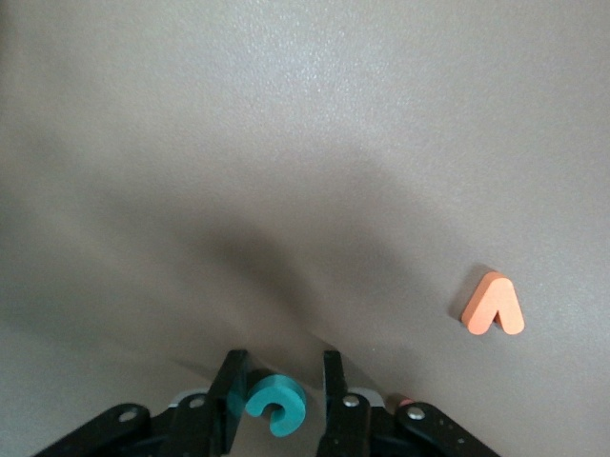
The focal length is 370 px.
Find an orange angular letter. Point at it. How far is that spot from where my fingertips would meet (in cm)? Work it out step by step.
Where the fingertips would meet: pixel (284, 372), depth ≈ 16.4 cm
Orange angular letter: pixel (493, 305), depth ≈ 14.2 cm
Ahead = object depth − fingertip depth = 14.2 − 16.4 = -2.2 cm
Right of the fingertips ≈ 8.2 cm
Down from the fingertips ≈ -3.4 cm
Distance = √(ahead² + right² + down²) = √((-2.2)² + 8.2² + (-3.4)²) = 9.1 cm
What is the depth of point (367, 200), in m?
0.139
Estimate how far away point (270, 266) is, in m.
0.145
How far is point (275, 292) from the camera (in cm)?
14.7
